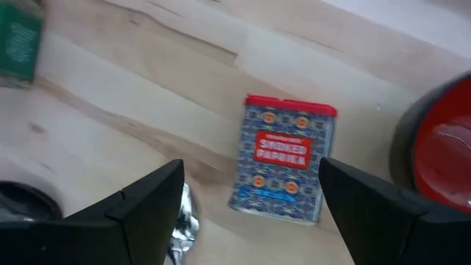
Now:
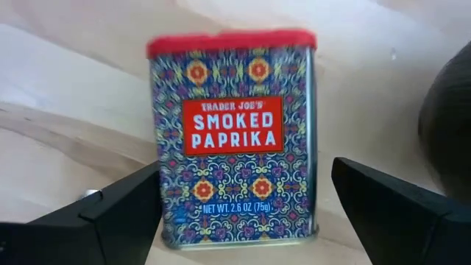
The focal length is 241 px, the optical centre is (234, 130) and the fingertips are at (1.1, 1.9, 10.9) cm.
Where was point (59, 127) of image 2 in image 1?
[164, 138]
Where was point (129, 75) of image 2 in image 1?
[219, 117]
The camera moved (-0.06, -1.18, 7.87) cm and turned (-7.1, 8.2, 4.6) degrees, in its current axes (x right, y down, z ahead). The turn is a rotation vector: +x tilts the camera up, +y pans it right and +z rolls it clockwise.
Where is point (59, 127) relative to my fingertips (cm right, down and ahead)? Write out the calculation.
Match in image 1: (164, 138)
Lens distortion: small
With the camera's turn undone = (164, 138) rotated by (7.1, -8.2, -4.6) degrees = (124, 115)
Parallax in x = 124 - 59 = 65 px
Pixels from centre = 124 - 234 = -110 px
Depth = (focal length * move right - pixels from centre * move ahead) / parallax = (241 * (-0.06) - (-110) * 7.87) / 65 = (-14.46 - (-865.7)) / 65 = 851.24 / 65 = 13.1 cm
Right of the camera = (x - centre x) * depth / focal length = (59 - 234) * 13.1 / 241 = -9.5 cm
Down from the camera = (y - centre y) * depth / focal length = (127 - 130) * 13.1 / 241 = -0.2 cm
Offset = (right, down, depth) - fingertips = (-9.5, -0.2, 13.1) - (1.1, 1.9, 10.9) = (-10.6, -2.1, 2.2) cm
Would closing now pinch that exact spot? no
